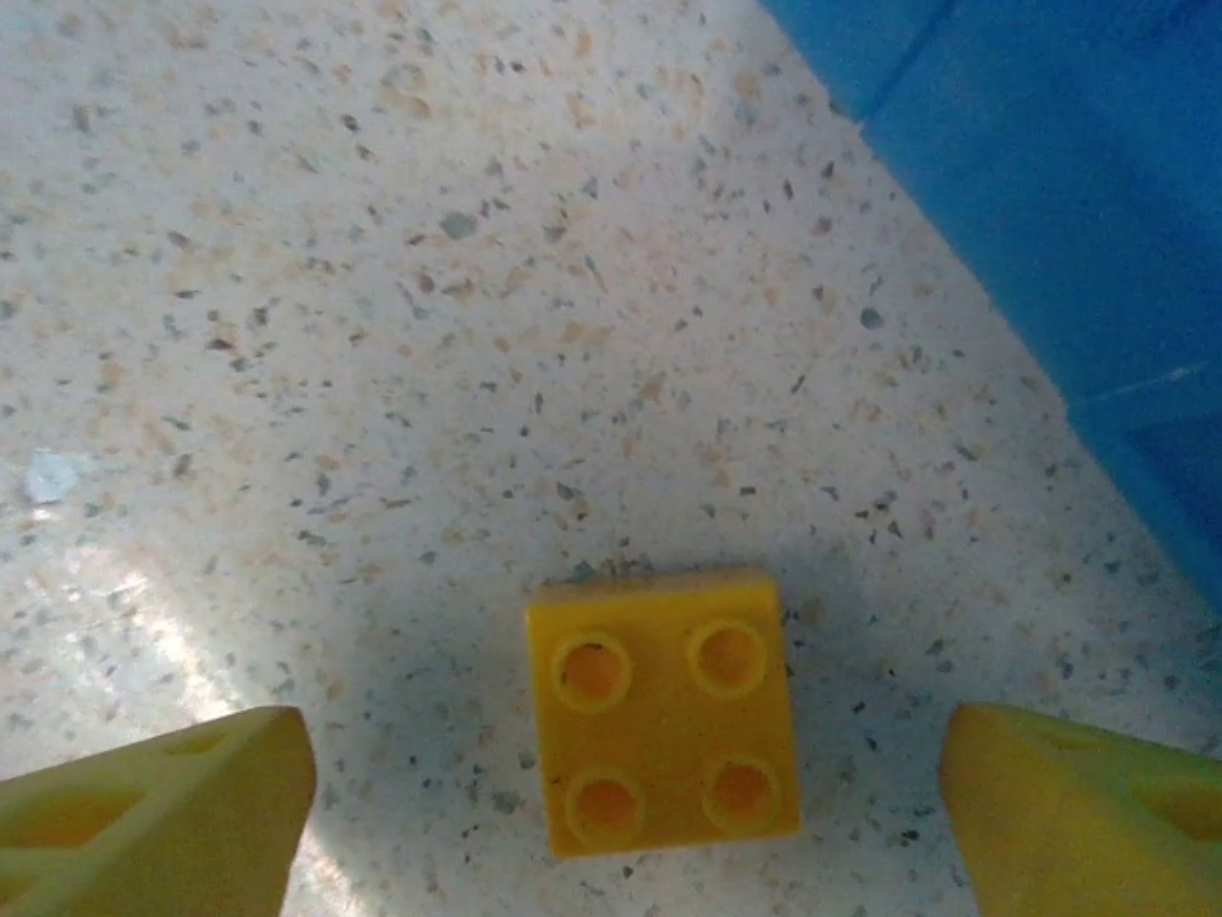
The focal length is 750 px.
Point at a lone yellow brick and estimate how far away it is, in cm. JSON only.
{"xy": [663, 707], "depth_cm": 9.1}
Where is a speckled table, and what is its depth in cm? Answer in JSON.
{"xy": [382, 287], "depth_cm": 11.1}
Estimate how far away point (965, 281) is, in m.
0.111
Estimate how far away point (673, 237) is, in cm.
11.1
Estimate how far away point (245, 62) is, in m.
0.111
